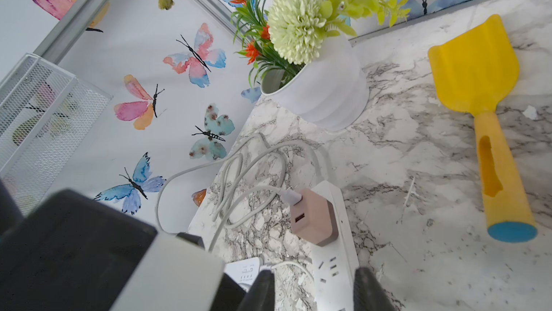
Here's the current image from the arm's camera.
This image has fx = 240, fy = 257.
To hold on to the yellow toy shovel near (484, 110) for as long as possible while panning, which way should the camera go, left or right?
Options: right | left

right

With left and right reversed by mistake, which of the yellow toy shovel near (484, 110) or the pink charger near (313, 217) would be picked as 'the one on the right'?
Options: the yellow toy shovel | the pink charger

the pink charger

